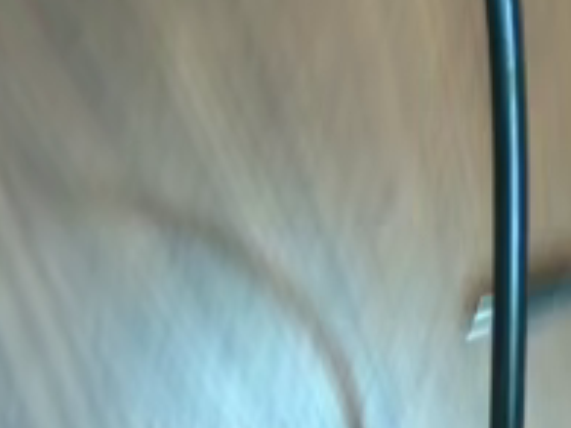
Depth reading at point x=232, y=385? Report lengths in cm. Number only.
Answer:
22.7
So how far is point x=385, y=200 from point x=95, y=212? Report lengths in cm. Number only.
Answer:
5.9
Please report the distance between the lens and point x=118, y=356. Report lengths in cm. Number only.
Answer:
21.4
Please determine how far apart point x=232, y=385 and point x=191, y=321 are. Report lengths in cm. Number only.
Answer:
2.3
